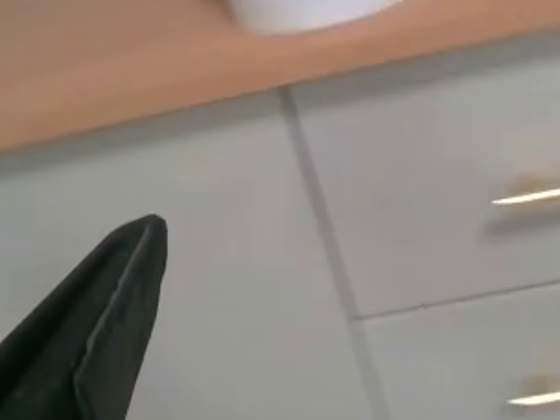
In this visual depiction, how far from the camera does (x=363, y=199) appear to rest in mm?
403

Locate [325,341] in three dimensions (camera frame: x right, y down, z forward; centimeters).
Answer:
(3.7, 10.7, 48.1)

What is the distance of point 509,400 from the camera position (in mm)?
516

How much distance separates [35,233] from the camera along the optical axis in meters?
0.430

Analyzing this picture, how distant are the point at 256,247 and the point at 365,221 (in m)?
0.079

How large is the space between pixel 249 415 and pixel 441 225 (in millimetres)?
257

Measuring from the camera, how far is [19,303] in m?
0.470

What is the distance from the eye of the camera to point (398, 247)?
1.395 ft

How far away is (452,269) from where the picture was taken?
434 millimetres

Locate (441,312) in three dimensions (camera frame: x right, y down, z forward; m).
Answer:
(0.127, 0.080, 0.458)

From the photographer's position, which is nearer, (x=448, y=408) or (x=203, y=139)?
(x=203, y=139)

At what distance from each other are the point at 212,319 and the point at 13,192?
0.540 ft

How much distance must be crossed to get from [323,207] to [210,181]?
0.076 metres

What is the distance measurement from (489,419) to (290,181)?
1.032 ft

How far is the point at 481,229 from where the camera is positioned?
1.354ft

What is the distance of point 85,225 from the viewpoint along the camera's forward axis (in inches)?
16.71

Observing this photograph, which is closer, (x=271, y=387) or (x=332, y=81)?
(x=332, y=81)

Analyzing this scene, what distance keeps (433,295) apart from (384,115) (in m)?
0.158

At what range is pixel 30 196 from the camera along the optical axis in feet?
1.348

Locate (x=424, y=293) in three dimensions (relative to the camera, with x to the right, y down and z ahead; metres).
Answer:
(0.111, 0.064, 0.449)

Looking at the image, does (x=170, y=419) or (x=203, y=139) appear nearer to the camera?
(x=203, y=139)
